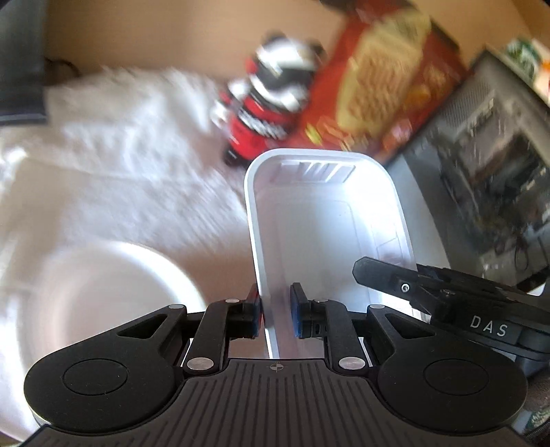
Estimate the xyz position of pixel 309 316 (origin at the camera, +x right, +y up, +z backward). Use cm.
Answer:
(1.4, -3.8, -10.4)

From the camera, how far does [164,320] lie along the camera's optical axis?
3.09 inches

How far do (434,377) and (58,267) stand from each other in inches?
14.91

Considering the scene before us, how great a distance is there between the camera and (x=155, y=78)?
33.2 centimetres

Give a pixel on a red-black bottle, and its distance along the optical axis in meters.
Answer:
(265, 113), 0.323 meters

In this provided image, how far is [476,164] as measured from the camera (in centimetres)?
31.9

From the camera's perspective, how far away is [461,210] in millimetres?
472

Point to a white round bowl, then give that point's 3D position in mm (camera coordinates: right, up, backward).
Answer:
[103,303], at (-207, -92, -250)

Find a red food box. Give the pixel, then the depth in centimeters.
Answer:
(385, 89), 28.0 centimeters

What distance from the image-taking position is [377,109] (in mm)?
303

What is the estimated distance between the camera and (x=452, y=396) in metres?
0.040

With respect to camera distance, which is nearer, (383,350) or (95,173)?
(383,350)

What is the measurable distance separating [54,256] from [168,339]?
31.5 cm

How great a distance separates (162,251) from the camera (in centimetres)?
32.2

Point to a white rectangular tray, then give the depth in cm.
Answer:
(327, 220), 20.3 cm

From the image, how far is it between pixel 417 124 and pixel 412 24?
0.230 meters

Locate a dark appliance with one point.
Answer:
(488, 165)

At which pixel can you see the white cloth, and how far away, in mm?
[138,165], 351 mm

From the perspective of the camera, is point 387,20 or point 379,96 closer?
point 387,20

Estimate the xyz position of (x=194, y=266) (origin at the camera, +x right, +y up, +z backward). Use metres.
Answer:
(-0.109, -0.054, -0.330)

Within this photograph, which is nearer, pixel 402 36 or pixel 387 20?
pixel 387 20

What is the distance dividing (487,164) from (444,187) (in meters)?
0.209

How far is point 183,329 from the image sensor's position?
0.085 metres
